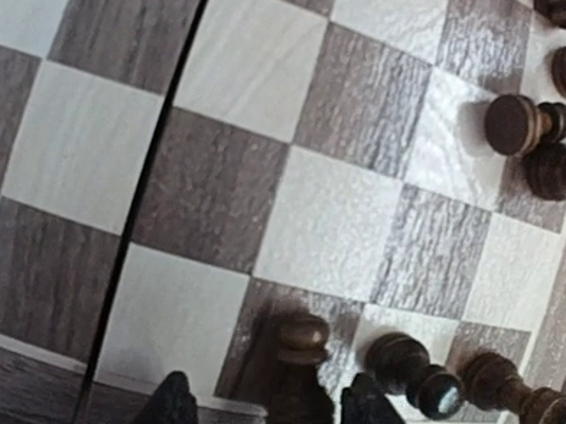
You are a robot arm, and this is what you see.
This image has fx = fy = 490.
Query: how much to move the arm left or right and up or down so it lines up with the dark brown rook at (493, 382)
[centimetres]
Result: 6.0 centimeters right; 1.7 centimeters down.
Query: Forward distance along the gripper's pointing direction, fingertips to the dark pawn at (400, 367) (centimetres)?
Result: 0.9 centimeters.
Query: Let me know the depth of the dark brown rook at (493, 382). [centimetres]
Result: 11.0 centimeters.
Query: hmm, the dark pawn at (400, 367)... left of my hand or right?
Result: Right.
